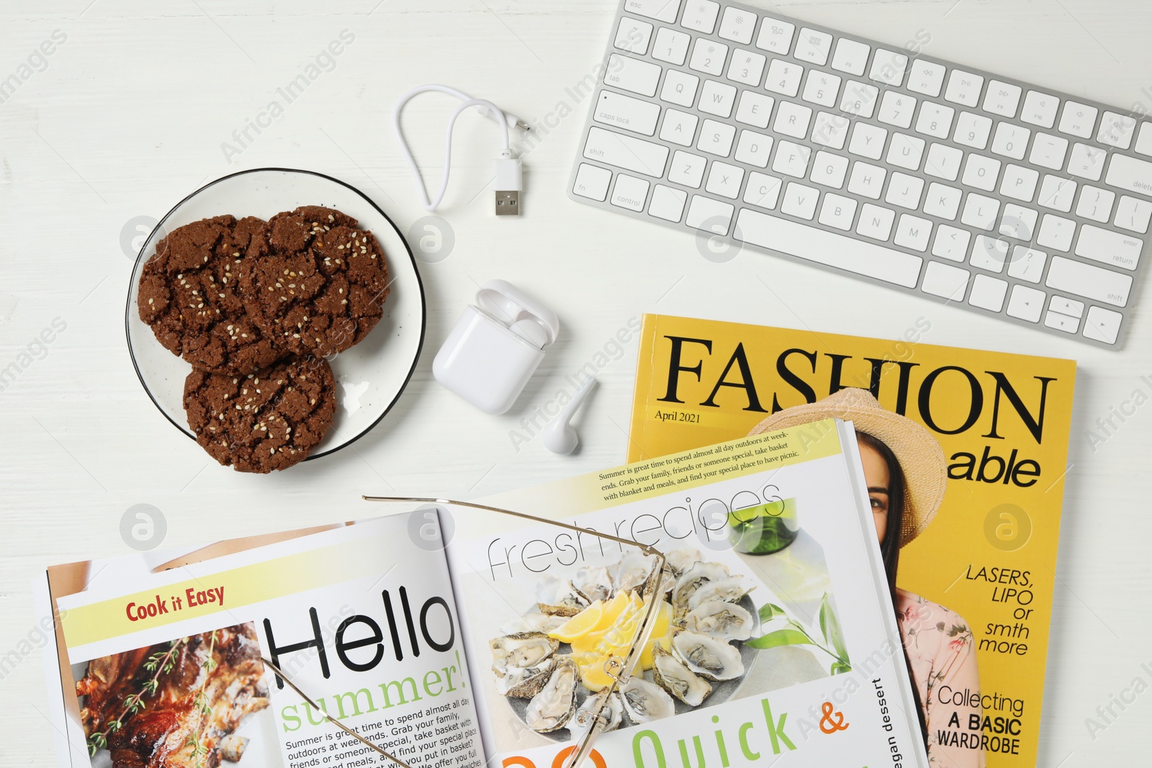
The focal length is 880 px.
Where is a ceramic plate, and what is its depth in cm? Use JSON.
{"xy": [353, 366], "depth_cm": 43.2}
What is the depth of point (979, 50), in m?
0.454
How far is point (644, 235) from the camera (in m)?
0.449
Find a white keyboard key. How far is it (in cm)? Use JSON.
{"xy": [829, 247], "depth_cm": 44.2}
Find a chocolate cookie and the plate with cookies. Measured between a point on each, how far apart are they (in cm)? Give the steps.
Chocolate cookie: pixel (207, 295), depth: about 40.7 cm
Plate with cookies: pixel (274, 316), depth: about 40.4 cm
Difference in the image plane: about 3.4 cm
Depth difference = 40.7 - 40.4 = 0.3 cm
Straight-line distance = sqrt(difference in the image plane^2 + depth difference^2) = sqrt(3.4^2 + 0.3^2) = 3.4 cm
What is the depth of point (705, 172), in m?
0.442
